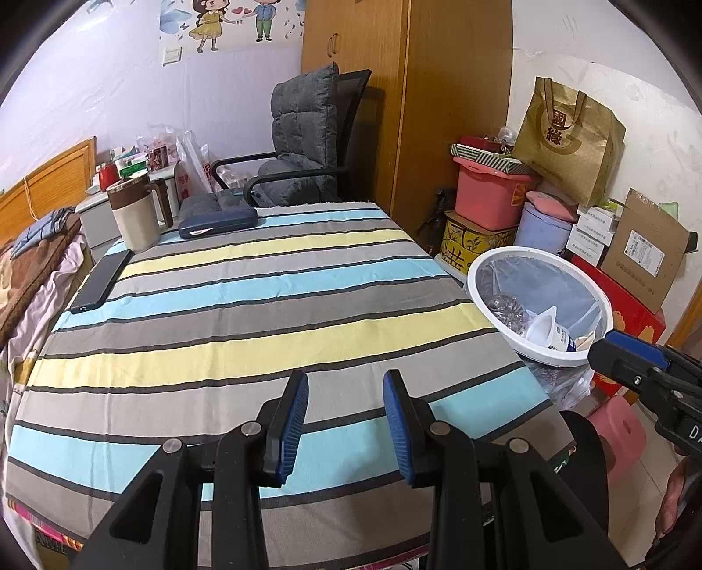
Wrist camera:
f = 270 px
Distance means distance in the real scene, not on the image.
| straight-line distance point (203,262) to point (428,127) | 70.1 centimetres |
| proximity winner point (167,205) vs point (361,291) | point (361,291) |
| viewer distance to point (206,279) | 31.0 centimetres |
